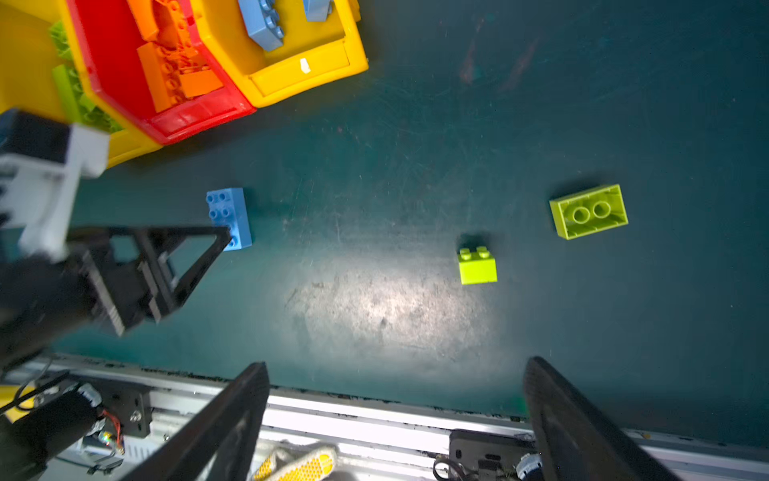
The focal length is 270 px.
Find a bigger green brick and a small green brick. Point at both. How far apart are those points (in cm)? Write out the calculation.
Bigger green brick: at (588, 211), depth ≈ 23.1 cm
Small green brick: at (478, 267), depth ≈ 24.4 cm
Difference in the image plane ≈ 10.1 cm
Depth difference = 24.4 - 23.1 = 1.3 cm
Straight-line distance = sqrt(difference in the image plane^2 + depth difference^2) = sqrt(10.1^2 + 1.3^2) = 10.2 cm
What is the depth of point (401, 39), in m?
0.26
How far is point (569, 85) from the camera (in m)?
0.24
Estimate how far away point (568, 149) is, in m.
0.25
